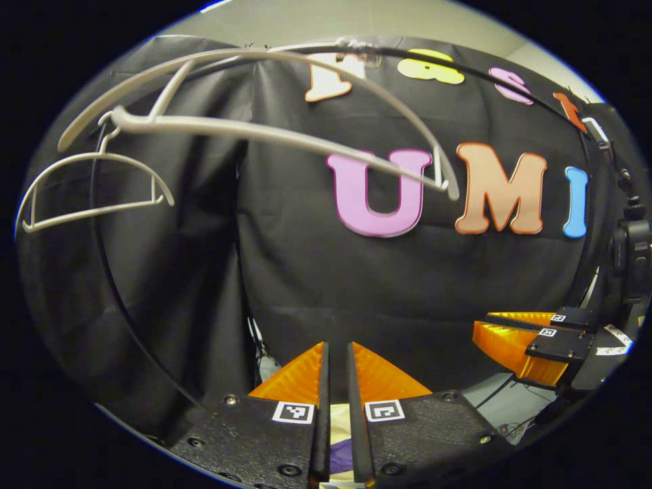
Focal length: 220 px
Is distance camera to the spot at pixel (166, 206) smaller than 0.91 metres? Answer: yes
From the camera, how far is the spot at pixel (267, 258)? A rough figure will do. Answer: around 0.73 metres
